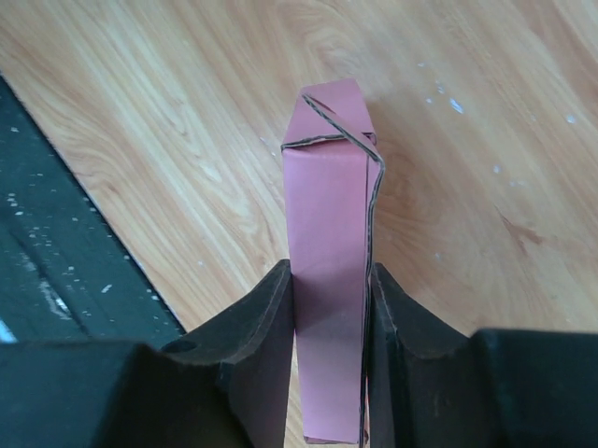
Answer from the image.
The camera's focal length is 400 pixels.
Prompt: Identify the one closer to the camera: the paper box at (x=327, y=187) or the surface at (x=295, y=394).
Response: Closer: the paper box at (x=327, y=187)

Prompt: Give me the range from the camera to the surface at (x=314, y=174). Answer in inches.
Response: It's roughly 4.2 in from the lens.

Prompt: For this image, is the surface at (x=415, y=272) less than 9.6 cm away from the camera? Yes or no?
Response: No

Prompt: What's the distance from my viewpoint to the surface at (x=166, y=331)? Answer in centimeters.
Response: I'd say 27.0 cm.

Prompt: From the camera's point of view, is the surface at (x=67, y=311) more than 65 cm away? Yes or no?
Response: No

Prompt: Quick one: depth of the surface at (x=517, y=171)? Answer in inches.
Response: It's roughly 7.6 in from the lens.

